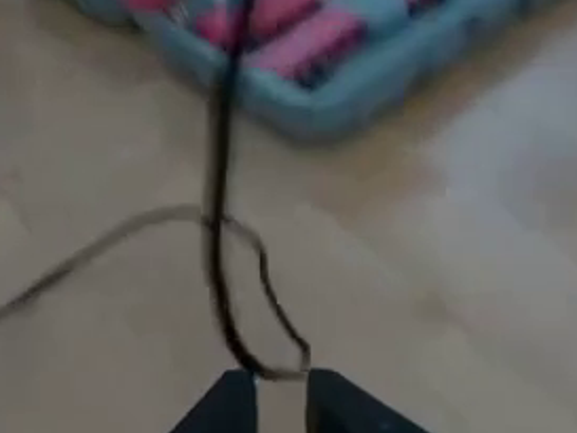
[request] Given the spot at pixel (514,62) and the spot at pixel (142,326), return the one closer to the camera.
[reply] the spot at pixel (142,326)
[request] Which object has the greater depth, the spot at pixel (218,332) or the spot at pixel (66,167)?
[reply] the spot at pixel (66,167)
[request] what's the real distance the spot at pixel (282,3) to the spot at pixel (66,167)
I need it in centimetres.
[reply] approx. 11.3 cm
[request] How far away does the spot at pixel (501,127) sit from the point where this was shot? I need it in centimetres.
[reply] approx. 26.1 cm
